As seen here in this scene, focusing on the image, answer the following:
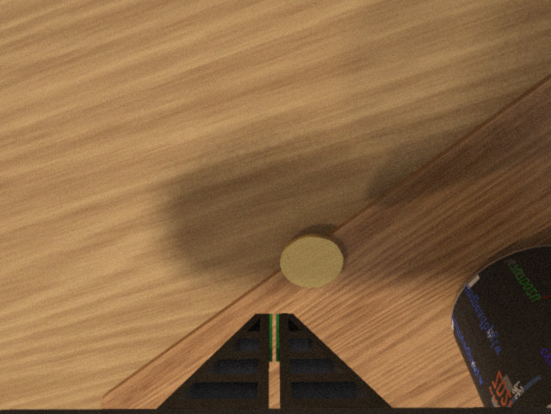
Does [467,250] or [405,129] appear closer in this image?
[405,129]

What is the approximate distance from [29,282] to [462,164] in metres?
0.18

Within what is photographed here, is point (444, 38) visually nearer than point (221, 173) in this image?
Yes

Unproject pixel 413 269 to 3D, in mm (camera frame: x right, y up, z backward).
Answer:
(56, -25, -207)

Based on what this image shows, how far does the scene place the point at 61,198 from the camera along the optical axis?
19.2cm

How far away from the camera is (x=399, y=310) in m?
0.22

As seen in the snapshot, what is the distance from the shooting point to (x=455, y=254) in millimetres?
203

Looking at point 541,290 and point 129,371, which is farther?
point 129,371

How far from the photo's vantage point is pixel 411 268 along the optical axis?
20.7cm

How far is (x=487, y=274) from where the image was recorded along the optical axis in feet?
0.65

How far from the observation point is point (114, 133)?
0.18 m

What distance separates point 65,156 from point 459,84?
0.458ft

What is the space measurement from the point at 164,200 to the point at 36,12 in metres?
0.07

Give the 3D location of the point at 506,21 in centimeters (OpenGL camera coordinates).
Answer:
(7.3, 5.8, -16.0)

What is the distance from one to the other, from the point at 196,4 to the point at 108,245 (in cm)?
10.0

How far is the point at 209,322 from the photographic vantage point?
221 mm

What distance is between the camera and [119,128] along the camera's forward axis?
177 mm
